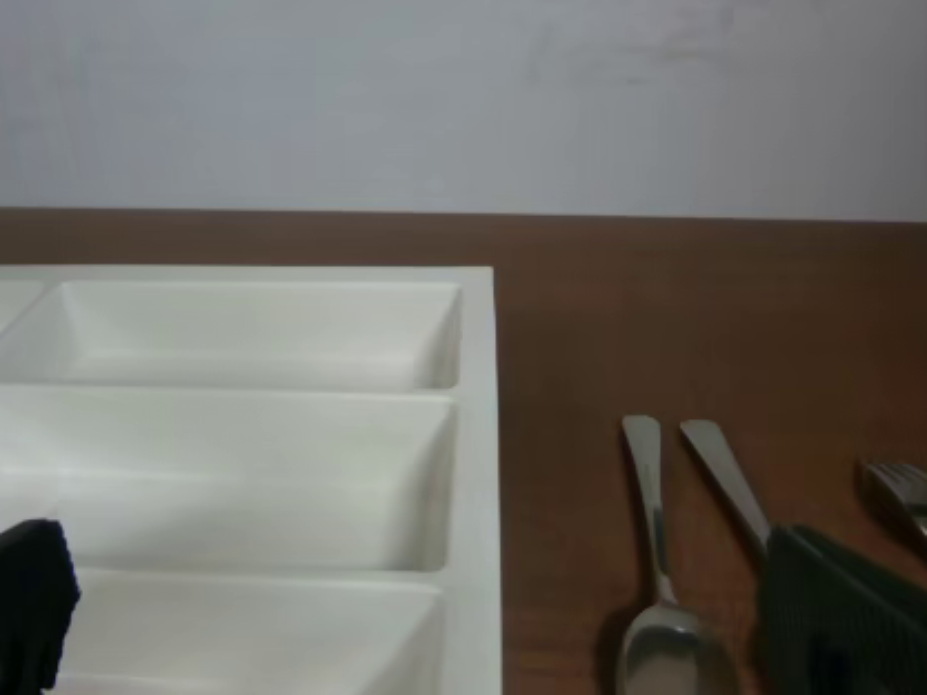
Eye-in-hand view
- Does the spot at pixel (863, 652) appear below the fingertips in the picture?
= Yes.
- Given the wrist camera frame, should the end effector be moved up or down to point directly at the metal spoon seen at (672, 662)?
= down
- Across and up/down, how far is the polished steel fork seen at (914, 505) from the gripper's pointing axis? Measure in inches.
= right: 8.5, down: 5.5
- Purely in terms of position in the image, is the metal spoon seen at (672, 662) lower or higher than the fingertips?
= Lower.
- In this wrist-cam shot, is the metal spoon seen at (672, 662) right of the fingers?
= Yes.
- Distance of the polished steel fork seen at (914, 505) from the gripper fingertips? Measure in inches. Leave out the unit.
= 12.2
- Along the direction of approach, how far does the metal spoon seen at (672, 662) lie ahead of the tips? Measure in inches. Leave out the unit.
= 4.3
